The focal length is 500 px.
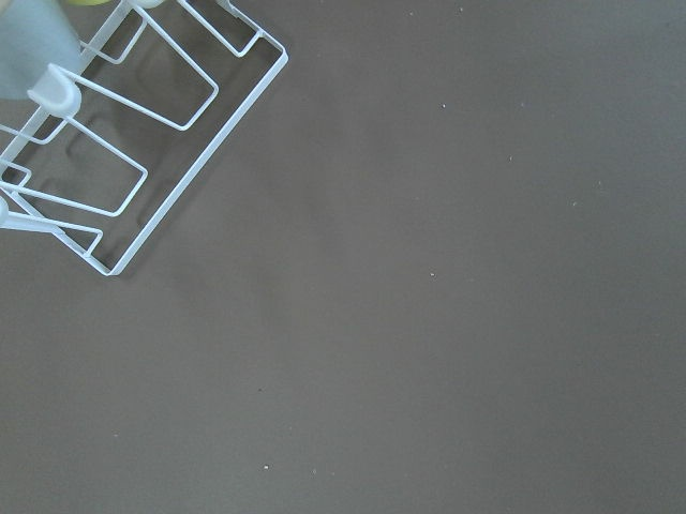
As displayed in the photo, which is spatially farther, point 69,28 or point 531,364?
point 531,364

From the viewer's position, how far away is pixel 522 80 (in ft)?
1.27

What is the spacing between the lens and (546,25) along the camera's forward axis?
0.39 meters

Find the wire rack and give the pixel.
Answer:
(128, 138)

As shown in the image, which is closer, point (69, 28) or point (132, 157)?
point (69, 28)

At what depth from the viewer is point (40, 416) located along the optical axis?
406 millimetres

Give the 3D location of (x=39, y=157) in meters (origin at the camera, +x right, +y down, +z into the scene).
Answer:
(-0.248, -0.083, 0.405)

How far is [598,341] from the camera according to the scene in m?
0.38

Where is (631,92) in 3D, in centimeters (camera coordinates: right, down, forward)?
(22.1, -12.9, 38.2)

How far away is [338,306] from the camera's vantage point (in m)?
0.39

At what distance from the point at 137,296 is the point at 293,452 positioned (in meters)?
0.18

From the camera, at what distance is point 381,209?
0.39m

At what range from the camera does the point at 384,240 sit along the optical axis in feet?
1.28

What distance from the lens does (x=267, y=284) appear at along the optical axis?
396 millimetres

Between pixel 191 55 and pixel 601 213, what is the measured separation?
345mm

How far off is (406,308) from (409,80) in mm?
179

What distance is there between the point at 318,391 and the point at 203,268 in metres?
0.14
